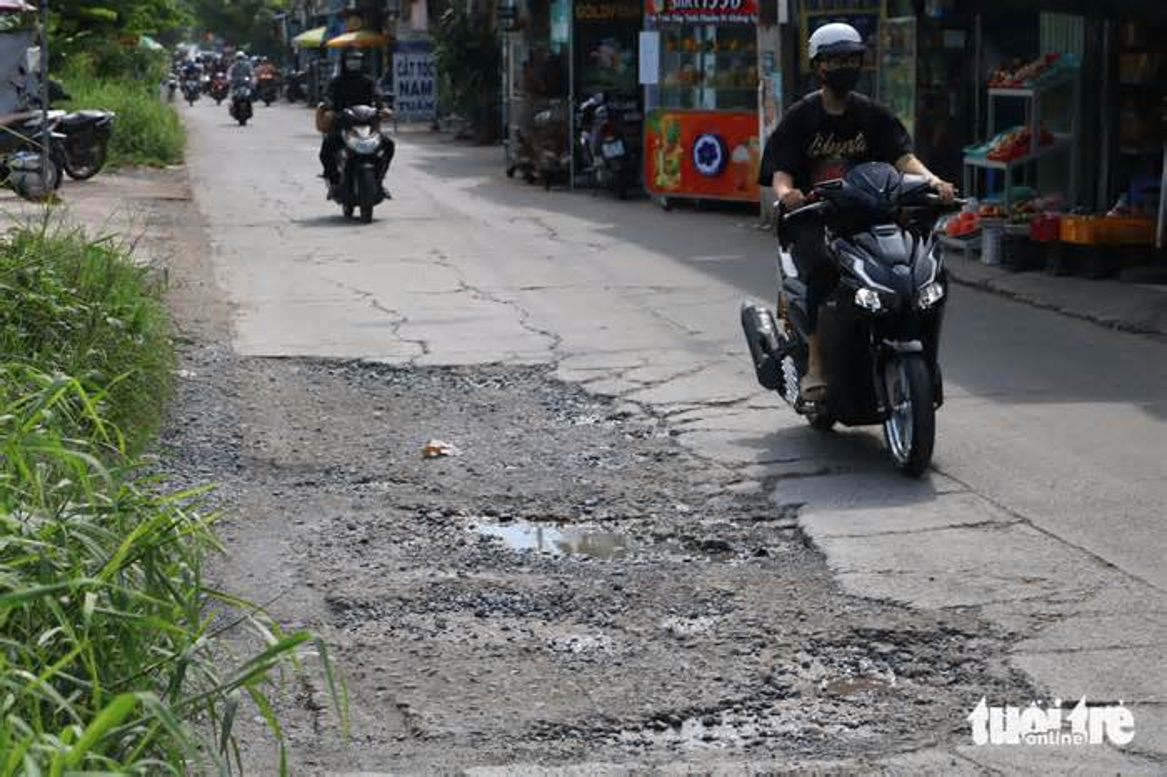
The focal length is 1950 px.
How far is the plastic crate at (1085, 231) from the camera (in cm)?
1412.5
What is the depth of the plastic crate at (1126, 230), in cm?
1400.0
